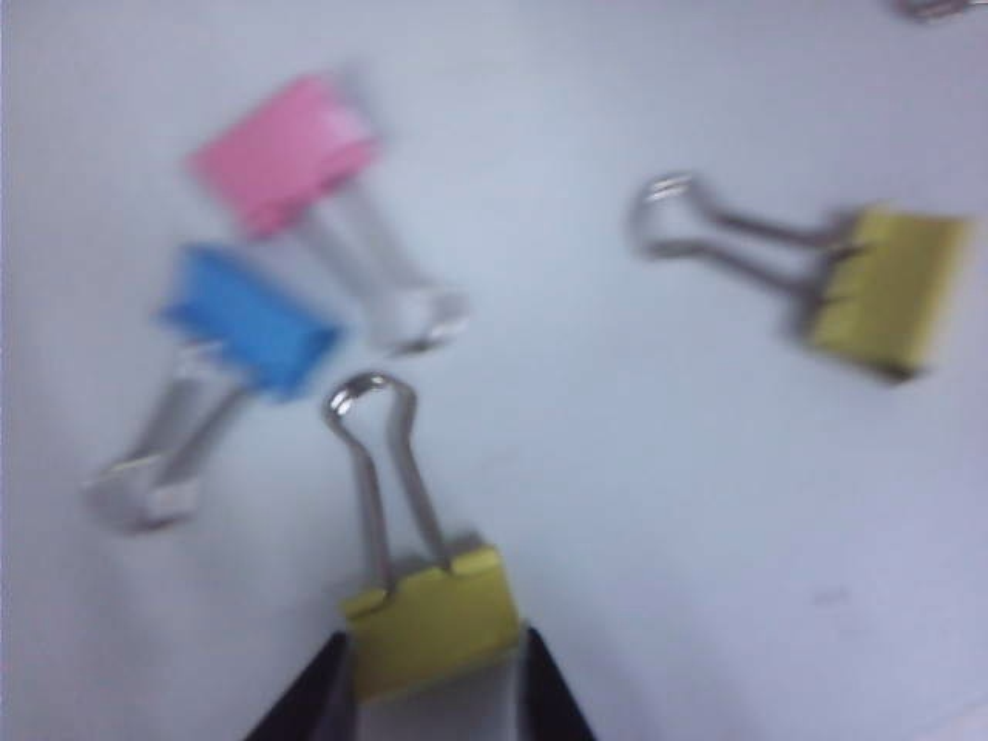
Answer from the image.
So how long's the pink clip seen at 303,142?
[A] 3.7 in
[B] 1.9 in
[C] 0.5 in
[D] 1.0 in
D
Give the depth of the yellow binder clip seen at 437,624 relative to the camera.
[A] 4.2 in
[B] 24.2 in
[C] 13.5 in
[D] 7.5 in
A
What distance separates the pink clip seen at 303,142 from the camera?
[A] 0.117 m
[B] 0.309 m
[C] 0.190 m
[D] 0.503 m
A
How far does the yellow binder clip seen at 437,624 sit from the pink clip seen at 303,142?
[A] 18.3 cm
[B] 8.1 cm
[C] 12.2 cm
B
